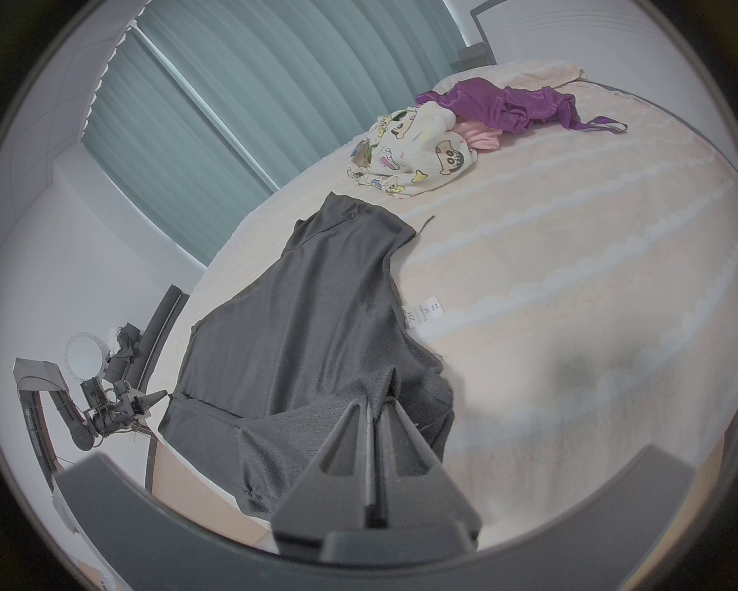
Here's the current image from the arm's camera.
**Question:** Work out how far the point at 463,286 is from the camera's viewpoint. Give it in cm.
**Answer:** 14.7cm

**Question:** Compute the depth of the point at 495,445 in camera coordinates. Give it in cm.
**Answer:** 8.0cm

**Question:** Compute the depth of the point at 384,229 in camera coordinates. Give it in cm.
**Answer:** 22.4cm

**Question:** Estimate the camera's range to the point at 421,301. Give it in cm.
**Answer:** 16.0cm

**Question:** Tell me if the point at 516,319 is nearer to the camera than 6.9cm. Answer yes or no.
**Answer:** no

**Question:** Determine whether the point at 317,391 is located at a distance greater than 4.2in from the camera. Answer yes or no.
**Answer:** yes

